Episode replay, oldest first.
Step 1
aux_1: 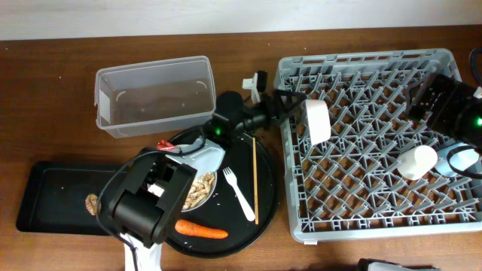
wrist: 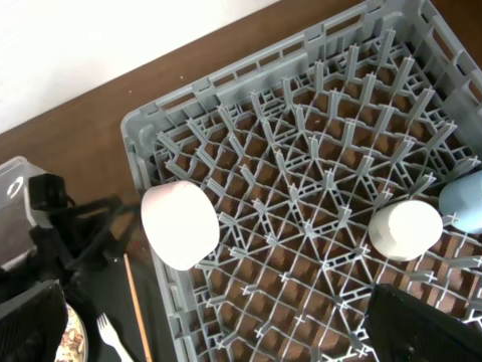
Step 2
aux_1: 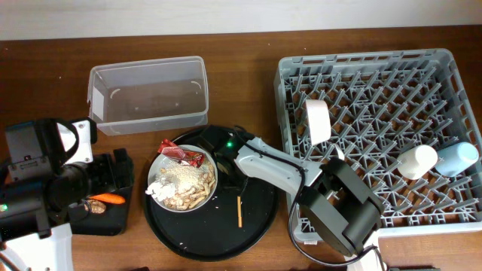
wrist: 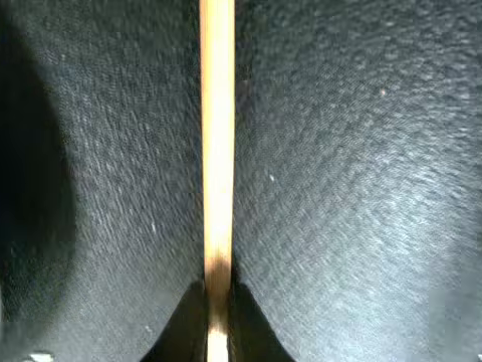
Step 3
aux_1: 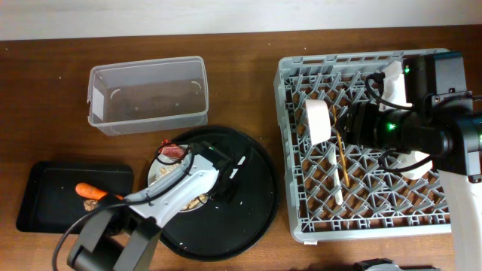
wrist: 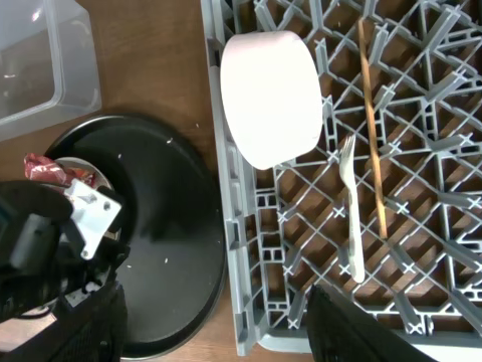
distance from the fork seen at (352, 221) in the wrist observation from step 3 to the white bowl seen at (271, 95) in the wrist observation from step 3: 0.194 m
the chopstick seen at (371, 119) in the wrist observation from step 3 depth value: 0.369 m
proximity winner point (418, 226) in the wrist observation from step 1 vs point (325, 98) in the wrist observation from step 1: point (418, 226) in the wrist observation from step 1
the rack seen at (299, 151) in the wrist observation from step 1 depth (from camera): 0.540 m
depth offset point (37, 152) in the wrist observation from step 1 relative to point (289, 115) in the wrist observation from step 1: 0.116 m
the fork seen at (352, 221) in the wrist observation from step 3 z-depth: 0.368 m
